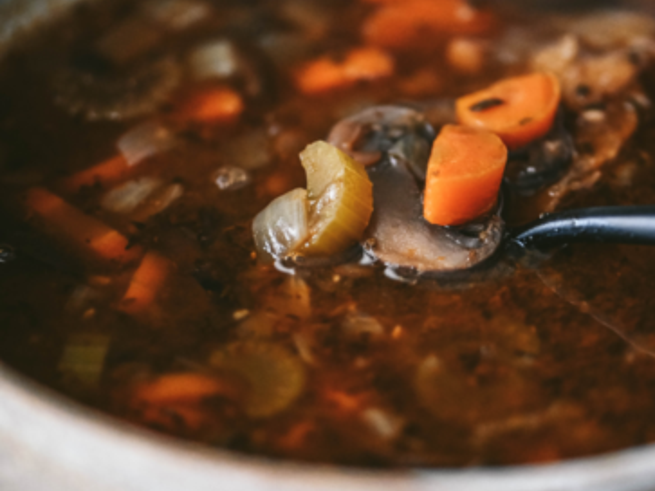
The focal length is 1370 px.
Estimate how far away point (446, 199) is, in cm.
27.7
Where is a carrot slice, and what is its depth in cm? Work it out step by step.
Pixel: (424, 20)
Endpoints: (363, 27), (491, 13)
Apparent size = √((491 − 363)² + (27 − 13)²) = 129 px
Actual size ≈ 3.3 cm
Depth = focal length × actual size / apparent size = 1370 × 3.3 / 129 = 35.0 cm
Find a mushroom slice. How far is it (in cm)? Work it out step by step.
Pixel: (403, 195)
Endpoints: (363, 111), (448, 271)
Apparent size = √((448 − 363)² + (271 − 111)²) = 181 px
Actual size ≈ 3.7 cm
Depth = focal length × actual size / apparent size = 1370 × 3.7 / 181 = 28.0 cm
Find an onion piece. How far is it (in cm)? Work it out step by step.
Pixel: (282, 224)
Endpoints: (264, 255), (302, 188)
Apparent size = √((302 − 264)² + (255 − 188)²) = 77 px
Actual size ≈ 1.5 cm
Depth = focal length × actual size / apparent size = 1370 × 1.5 / 77 = 26.7 cm
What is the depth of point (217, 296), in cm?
27.0
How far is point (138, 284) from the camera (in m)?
0.27
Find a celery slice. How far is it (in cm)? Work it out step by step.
Pixel: (334, 199)
Endpoints: (329, 143), (334, 253)
Apparent size = √((334 − 329)² + (253 − 143)²) = 110 px
Actual size ≈ 2.2 cm
Depth = focal length × actual size / apparent size = 1370 × 2.2 / 110 = 27.4 cm
